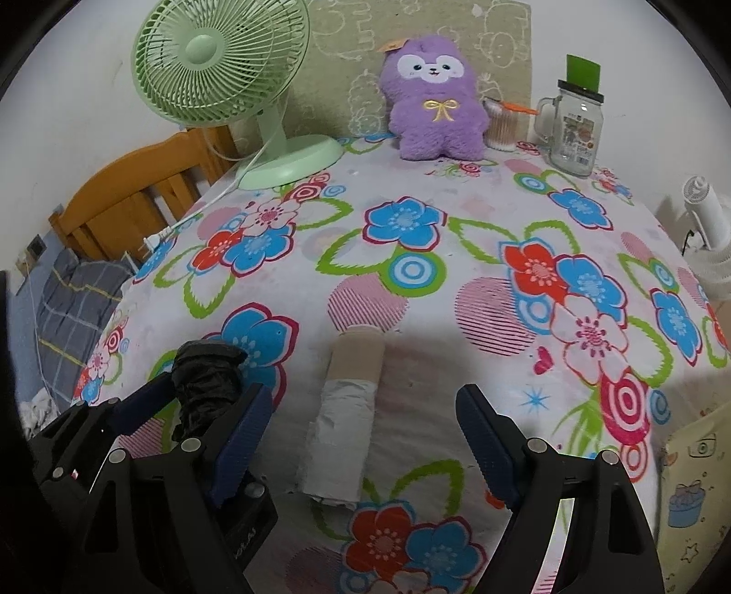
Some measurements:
please estimate depth for pixel (143, 368)
1: 18.1 cm 2: 3.8 cm 3: 8.3 cm 4: 1.7 cm
Answer: 1
How far into the scene is pixel (138, 334), counting from the camera?
1: 12.9 cm 2: 20.6 cm
Answer: 2
With pixel (201, 484) as zero, what's the depth of pixel (414, 233)?
1: 26.7 cm 2: 11.6 cm 3: 17.6 cm
Answer: 3
Let me check the distance from pixel (201, 484) to pixel (143, 368).
1: 10.0 cm 2: 18.8 cm
Answer: 2
